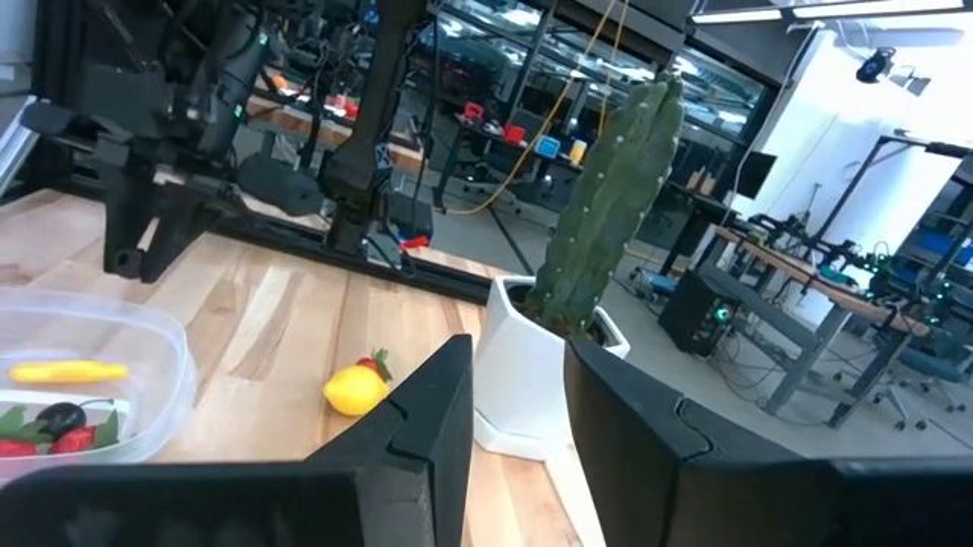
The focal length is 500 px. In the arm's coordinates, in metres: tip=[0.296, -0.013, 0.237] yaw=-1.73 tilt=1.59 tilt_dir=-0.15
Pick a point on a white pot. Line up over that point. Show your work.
White pot: at (522, 430)
Where the gripper would land: below the picture
Offset right in the picture: about 0.110 m
Offset up in the picture: about 0.297 m
Picture right, in the arm's axes = (cos(yaw), sin(yaw)) = (cos(-1.73), sin(-1.73)) = (-0.159, -0.987)
Picture up, in the arm's axes = (-sin(yaw), cos(yaw)) = (0.987, -0.159)
Move = offset right * picture right + offset up * picture up = 0.110 * (-0.159, -0.987) + 0.297 * (0.987, -0.159) = (0.276, -0.156) m
Target = tip + move = (0.296, -0.013) + (0.276, -0.156) = (0.572, -0.169) m
Length of the move = sqrt(0.276^2 + (-0.156)^2) = 0.317 m
Lined up already (within 0.02 m)? 0.317 >= 0.02, so no
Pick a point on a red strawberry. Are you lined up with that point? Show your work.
Red strawberry: at (76, 441)
Where the gripper would land: below the picture
Offset right in the picture: about -0.187 m
Offset up in the picture: about 0.144 m
Picture right, in the arm's axes = (cos(yaw), sin(yaw)) = (cos(-1.73), sin(-1.73)) = (-0.159, -0.987)
Picture up, in the arm's axes = (-sin(yaw), cos(yaw)) = (0.987, -0.159)
Move = offset right * picture right + offset up * picture up = -0.187 * (-0.159, -0.987) + 0.144 * (0.987, -0.159) = (0.172, 0.162) m
Target = tip + move = (0.296, -0.013) + (0.172, 0.162) = (0.468, 0.149) m
Length of the move = sqrt(0.172^2 + 0.162^2) = 0.236 m
Lined up (within 0.02 m)? 0.236 >= 0.02, so no
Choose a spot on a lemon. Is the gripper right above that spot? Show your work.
Lemon: at (356, 389)
Where the gripper would land: below the picture
Offset right in the picture: about -0.048 m
Offset up in the picture: about 0.276 m
Picture right, in the arm's axes = (cos(yaw), sin(yaw)) = (cos(-1.73), sin(-1.73)) = (-0.159, -0.987)
Picture up, in the arm's axes = (-sin(yaw), cos(yaw)) = (0.987, -0.159)
Move = offset right * picture right + offset up * picture up = -0.048 * (-0.159, -0.987) + 0.276 * (0.987, -0.159) = (0.280, 0.003) m
Target = tip + move = (0.296, -0.013) + (0.280, 0.003) = (0.576, -0.010) m
Length of the move = sqrt(0.280^2 + 0.003^2) = 0.280 m
Lined up (within 0.02 m)? 0.280 >= 0.02, so no
